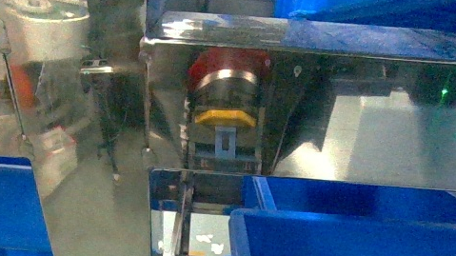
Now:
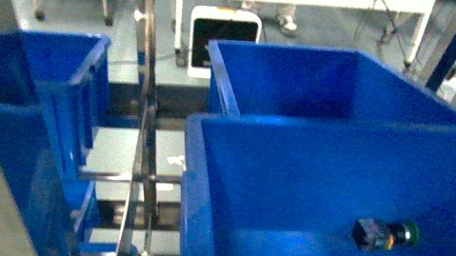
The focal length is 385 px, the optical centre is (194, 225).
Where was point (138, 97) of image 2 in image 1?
[176, 183]
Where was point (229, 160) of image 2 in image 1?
[268, 249]
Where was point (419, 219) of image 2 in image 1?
out of view
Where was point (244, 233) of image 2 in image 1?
out of view
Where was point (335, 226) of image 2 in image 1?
out of view
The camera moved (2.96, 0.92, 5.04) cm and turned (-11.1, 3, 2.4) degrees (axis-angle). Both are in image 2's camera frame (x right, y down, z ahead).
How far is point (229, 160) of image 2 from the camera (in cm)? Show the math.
Same point in image 1: (268, 249)
Lens distortion: small
With the camera's turn undone = (268, 249) rotated by (11.1, -3, -2.4) degrees = (247, 171)
Parallax in x = 247 - 229 = 18 px
Pixels from centre = 247 - 194 = 53 px
Depth = (focal length × move right - pixels from centre × move ahead) / parallax = (385 × 2.96 - 53 × 5.04) / 18 = (1139.6 - 267.12) / 18 = 872.48 / 18 = 48.5 cm
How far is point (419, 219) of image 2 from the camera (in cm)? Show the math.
Same point in image 1: out of view, so can't triangulate
Estimated depth ≈ 54.6 cm
